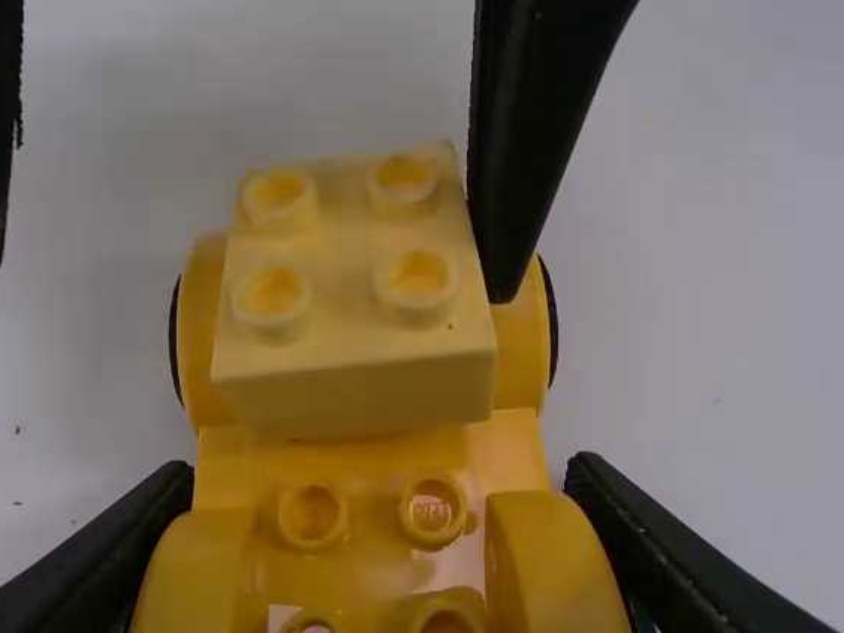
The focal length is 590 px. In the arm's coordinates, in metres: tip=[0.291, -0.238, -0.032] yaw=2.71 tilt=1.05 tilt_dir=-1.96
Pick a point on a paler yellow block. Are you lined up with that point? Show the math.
Paler yellow block: at (353, 283)
Where the gripper would land if it went straight down: (381, 491)
Offset right in the image ≈ 0.000 m
Offset up in the image ≈ 0.014 m
Image right, in the arm's axes = (cos(yaw), sin(yaw)) = (cos(2.71), sin(2.71)) = (-0.908, 0.418)
Image up, in the arm's axes = (-sin(yaw), cos(yaw)) = (-0.418, -0.908)
Move = offset right × image right + offset up × image up = 0.000 × (-0.908, 0.418) + 0.014 × (-0.418, -0.908) = (-0.006, -0.013) m
New position = tip + move = (0.291, -0.238) + (-0.006, -0.013) = (0.285, -0.251) m
Length of the move = √((-0.006)² + (-0.013)²) = 0.014 m
Lined up (within 0.02 m)? 0.014 < 0.02, so yes
